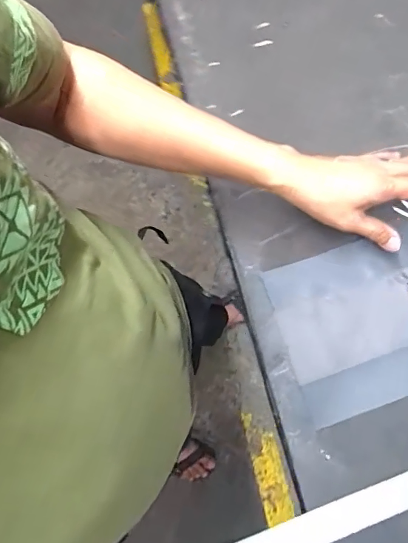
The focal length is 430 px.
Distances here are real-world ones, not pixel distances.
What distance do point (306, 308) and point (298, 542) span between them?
229 millimetres

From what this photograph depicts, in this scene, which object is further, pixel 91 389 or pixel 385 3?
pixel 385 3

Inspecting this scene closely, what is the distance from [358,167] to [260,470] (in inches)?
43.33

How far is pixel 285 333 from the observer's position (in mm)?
470

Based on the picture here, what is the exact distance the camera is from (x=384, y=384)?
44.3 cm

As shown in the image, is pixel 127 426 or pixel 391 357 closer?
pixel 127 426

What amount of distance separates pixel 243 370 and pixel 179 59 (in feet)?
3.201

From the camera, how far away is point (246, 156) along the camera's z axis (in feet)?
1.315

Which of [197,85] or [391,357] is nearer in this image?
[391,357]

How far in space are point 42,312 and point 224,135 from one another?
0.228 meters

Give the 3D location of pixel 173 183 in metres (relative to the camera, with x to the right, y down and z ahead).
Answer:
(-0.099, -0.309, 1.488)

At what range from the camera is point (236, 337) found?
135.4cm

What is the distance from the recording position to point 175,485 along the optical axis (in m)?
1.288

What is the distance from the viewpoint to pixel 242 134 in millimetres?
407

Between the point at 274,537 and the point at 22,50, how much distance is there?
1.551ft

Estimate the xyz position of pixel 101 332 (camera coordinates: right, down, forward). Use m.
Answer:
(-0.067, 0.040, 0.303)

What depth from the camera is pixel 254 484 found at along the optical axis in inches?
49.72

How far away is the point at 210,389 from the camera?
53.17 inches

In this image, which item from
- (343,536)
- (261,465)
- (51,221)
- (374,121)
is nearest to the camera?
(51,221)

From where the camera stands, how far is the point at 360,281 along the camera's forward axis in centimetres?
47.3

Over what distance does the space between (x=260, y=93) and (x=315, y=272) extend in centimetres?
26.7

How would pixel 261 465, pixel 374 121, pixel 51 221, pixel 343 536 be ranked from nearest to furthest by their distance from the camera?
pixel 51 221, pixel 343 536, pixel 374 121, pixel 261 465

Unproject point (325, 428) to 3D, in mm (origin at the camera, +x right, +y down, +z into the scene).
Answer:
(128, 161, 441)
